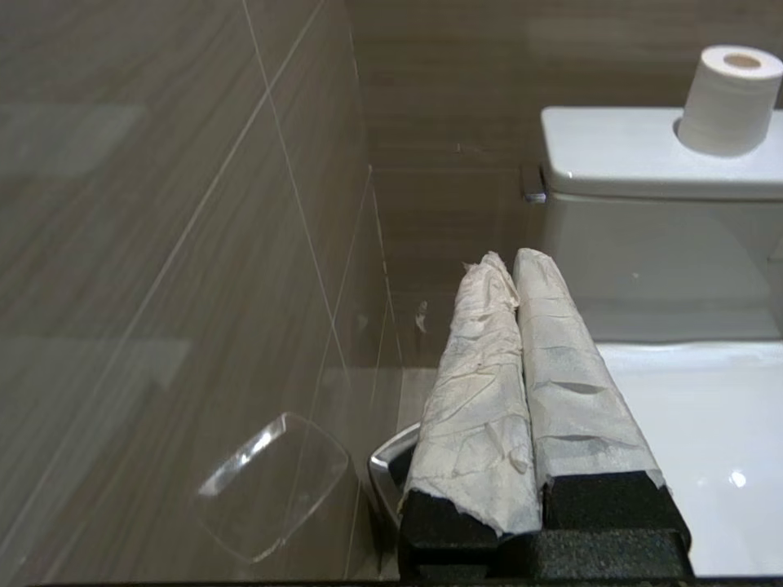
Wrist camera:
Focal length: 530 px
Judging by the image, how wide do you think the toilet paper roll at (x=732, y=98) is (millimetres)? 102 mm
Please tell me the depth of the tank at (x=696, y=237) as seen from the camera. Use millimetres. 667 mm
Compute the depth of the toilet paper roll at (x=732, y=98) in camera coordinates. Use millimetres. 597 mm
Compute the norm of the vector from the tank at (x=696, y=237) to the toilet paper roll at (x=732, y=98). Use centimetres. 16.7 cm
